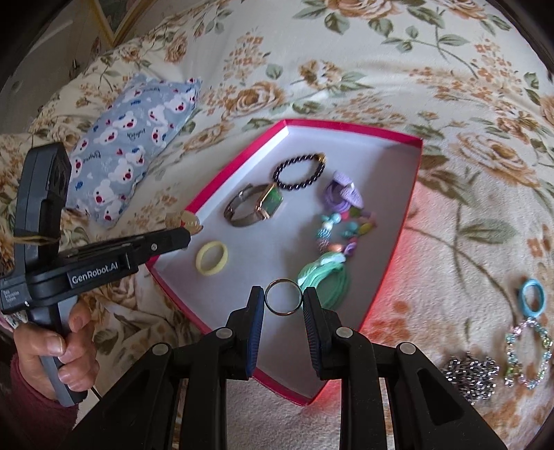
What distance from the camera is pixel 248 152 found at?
275 millimetres

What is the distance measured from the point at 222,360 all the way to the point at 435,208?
217 millimetres

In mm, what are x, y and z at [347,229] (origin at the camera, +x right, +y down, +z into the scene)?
(58, -7, 181)

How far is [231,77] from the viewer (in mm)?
456

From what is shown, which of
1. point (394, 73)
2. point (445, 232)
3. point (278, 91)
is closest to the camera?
point (445, 232)

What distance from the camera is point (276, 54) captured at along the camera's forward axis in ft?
1.25

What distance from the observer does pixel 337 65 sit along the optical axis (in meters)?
0.35

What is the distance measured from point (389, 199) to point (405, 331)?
0.417ft

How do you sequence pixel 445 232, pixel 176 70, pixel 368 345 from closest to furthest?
1. pixel 368 345
2. pixel 445 232
3. pixel 176 70

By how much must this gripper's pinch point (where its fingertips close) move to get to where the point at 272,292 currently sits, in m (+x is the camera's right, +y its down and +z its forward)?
(-0.008, 0.009, 0.042)

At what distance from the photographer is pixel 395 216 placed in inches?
6.92

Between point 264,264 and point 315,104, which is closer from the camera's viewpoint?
point 264,264

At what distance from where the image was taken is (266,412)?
0.372 feet

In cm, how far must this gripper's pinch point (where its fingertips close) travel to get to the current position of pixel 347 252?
6.9

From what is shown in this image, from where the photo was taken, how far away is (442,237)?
15.1 centimetres

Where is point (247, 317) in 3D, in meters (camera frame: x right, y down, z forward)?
(-0.015, 0.035, 0.088)

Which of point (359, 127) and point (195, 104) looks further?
point (195, 104)

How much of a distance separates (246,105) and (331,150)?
0.35 meters

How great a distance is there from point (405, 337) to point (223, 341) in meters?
0.12

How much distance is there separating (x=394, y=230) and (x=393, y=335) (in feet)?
0.30

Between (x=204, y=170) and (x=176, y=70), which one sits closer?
(x=204, y=170)

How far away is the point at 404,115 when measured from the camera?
0.891 feet

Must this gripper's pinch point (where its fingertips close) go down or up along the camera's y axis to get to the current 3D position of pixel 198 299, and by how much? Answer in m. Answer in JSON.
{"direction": "down", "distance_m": 0.024}

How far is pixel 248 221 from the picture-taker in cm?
21.5

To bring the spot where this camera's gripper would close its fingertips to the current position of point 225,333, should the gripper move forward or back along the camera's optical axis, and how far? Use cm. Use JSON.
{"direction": "back", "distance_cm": 5.4}

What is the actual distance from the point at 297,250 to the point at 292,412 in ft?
0.44

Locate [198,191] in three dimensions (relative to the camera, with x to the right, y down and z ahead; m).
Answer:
(-0.136, -0.076, 0.327)
